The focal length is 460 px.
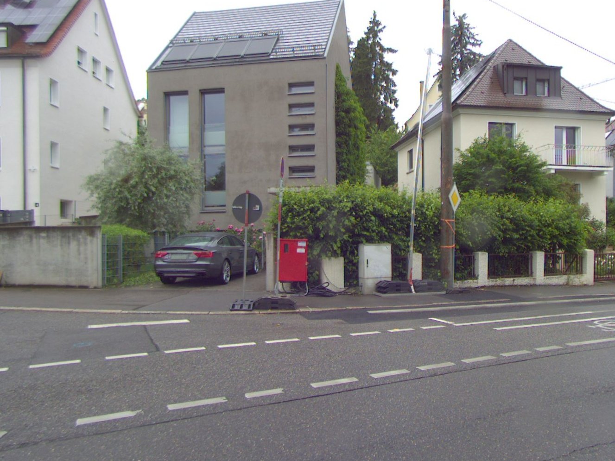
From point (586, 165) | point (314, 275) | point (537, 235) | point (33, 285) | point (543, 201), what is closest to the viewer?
point (314, 275)

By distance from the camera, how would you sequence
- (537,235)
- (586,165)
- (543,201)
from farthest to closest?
(586,165)
(543,201)
(537,235)

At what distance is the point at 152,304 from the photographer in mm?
8928

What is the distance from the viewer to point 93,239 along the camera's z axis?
11947 millimetres

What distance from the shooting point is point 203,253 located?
12.0 meters

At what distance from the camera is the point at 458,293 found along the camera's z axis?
11.0 metres

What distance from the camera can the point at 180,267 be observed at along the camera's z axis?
39.0ft

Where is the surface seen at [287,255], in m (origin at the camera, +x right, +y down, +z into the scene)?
(-0.46, 0.57, 10.74)

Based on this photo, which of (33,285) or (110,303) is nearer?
(110,303)

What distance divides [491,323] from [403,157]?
24895 mm

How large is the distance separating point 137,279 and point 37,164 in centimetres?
1337

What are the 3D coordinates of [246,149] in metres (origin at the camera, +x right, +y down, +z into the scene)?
(-2.50, -3.19, 19.12)

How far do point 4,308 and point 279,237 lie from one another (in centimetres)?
538

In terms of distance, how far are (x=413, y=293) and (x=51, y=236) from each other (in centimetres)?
921

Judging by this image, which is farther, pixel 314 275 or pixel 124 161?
pixel 124 161

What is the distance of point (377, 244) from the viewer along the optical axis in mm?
11407

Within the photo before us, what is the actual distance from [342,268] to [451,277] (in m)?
3.41

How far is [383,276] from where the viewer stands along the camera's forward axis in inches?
449

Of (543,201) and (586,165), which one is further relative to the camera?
(586,165)

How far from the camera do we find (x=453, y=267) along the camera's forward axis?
13.1 metres

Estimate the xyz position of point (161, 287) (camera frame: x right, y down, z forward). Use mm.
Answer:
(-3590, 1347, 11535)

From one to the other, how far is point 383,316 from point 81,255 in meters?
8.05

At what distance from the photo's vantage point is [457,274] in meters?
12.9
